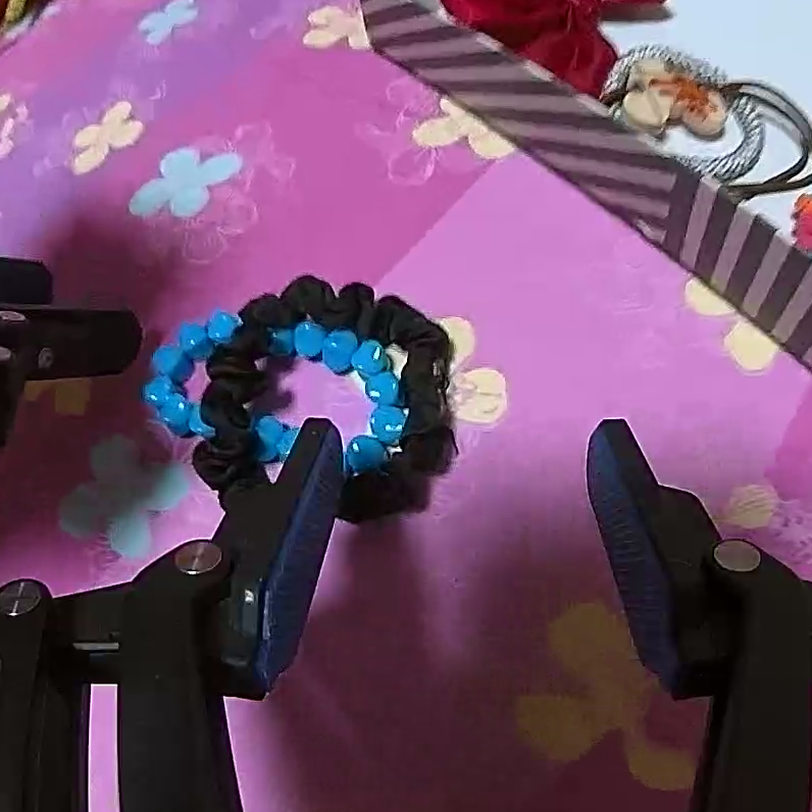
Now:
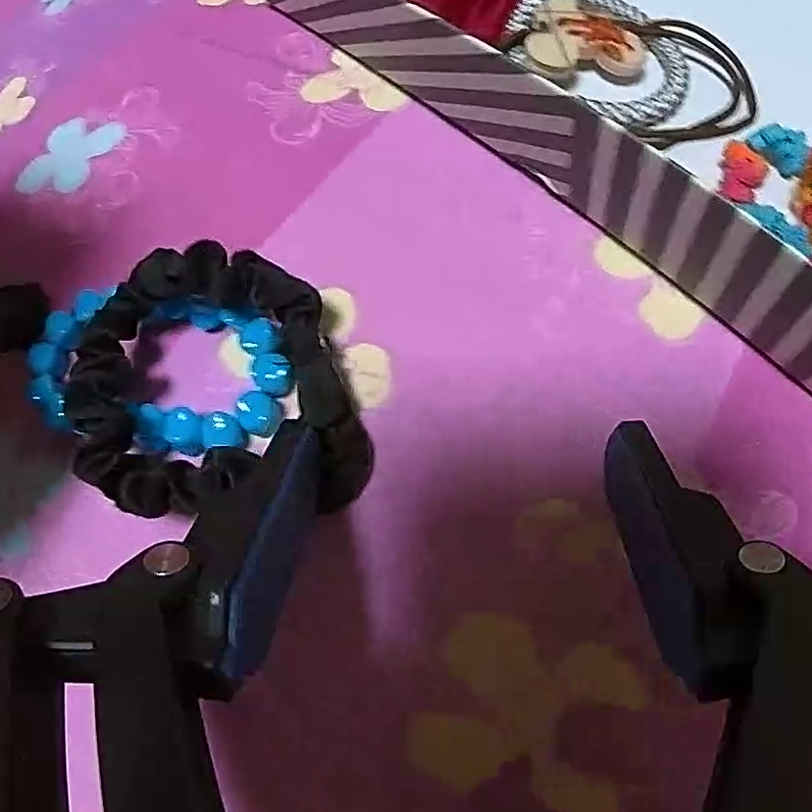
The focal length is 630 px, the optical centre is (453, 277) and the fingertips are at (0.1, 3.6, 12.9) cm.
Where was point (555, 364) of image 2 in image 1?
[649, 389]
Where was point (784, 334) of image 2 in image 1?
out of view
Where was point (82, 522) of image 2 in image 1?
[208, 522]
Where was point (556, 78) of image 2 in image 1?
[651, 135]
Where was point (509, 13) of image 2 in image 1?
[605, 73]
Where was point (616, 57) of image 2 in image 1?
[701, 116]
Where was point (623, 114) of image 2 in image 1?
[709, 170]
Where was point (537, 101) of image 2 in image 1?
[637, 156]
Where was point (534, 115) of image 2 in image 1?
[632, 169]
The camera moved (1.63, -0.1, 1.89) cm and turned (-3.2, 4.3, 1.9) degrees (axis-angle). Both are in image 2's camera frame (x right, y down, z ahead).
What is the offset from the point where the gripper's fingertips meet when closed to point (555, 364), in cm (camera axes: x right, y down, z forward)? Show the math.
Same point in image 1: (649, 389)
Lens distortion: too large to triangulate
Depth ≈ 13.7 cm
Right of the camera = (x - centre x) × depth / focal length = (555 - 453) × 13.7 / 630 = 2.2 cm
Down from the camera = (y - centre y) × depth / focal length = (364 - 277) × 13.7 / 630 = 1.9 cm
From the fingertips = (right, down, depth) - fingertips = (2.2, 1.9, 13.7) - (0.1, 3.6, 12.9) = (2.1, -1.7, 0.8) cm
Would the fingertips close on that exact spot? maybe
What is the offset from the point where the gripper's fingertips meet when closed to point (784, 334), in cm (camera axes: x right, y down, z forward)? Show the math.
Same point in image 1: out of view, so can't triangulate
Depth ≈ 12.0 cm
Right of the camera ≈ 7.0 cm
Down from the camera ≈ 1.2 cm
From the fingertips = (right, down, depth) - fingertips = (7.0, 1.2, 12.0) - (0.1, 3.6, 12.9) = (6.9, -2.4, -0.9) cm
Would the fingertips close on that exact spot? no
